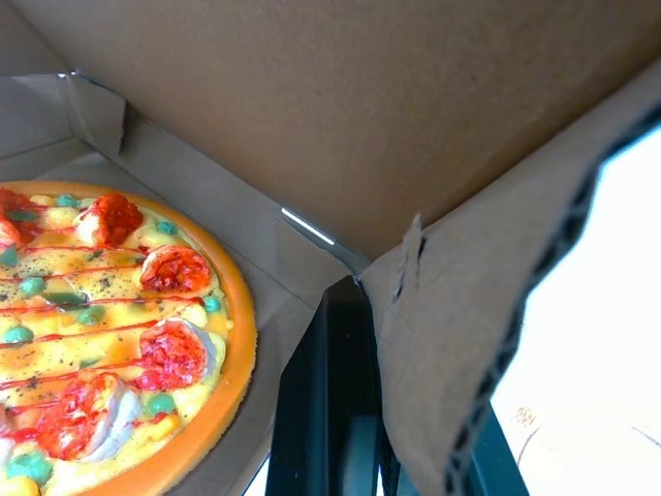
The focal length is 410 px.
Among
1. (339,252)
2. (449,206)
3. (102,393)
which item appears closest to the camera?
(449,206)

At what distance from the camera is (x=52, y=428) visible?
0.123 metres

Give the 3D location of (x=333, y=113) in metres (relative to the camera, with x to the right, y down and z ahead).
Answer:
(0.001, -0.026, 0.079)

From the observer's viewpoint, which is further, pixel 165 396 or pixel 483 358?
pixel 165 396

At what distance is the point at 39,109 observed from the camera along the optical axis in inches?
7.98

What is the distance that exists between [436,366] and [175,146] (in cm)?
17.2

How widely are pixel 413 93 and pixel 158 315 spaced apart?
135 millimetres

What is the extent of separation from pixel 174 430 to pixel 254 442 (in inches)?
1.14

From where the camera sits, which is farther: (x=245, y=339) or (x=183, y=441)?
(x=245, y=339)

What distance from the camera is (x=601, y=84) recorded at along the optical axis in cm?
4.9

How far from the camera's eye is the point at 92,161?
0.214m

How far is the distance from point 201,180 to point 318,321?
137 millimetres

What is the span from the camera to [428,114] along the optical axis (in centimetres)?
6.8

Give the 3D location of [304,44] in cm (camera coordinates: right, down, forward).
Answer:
(-0.4, -3.6, 7.1)

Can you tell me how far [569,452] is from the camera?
0.687ft

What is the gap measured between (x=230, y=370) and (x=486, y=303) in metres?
0.124

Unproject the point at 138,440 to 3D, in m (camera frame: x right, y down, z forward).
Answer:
(-0.061, 0.062, 0.132)

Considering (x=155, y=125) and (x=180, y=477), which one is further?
(x=155, y=125)

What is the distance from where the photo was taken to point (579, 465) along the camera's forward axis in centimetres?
20.6

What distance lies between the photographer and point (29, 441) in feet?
0.394

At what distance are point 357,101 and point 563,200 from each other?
4.0cm

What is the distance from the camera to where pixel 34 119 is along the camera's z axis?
204 millimetres

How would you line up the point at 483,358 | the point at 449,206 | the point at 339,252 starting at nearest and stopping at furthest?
the point at 483,358, the point at 449,206, the point at 339,252
